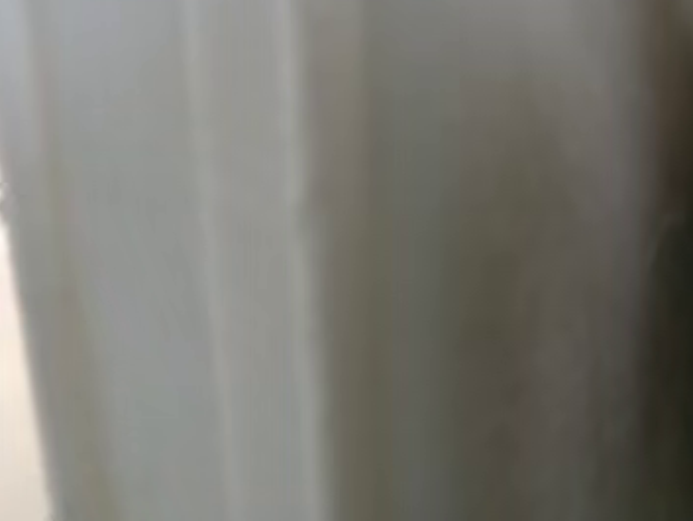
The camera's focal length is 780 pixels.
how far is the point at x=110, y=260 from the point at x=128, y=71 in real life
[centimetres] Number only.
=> 1.3
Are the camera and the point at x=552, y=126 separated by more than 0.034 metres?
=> Yep.
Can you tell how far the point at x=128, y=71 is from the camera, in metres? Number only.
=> 0.052
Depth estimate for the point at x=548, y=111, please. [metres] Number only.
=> 0.065
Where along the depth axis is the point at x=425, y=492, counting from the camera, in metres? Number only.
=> 0.059
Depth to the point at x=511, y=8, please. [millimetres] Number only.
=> 59
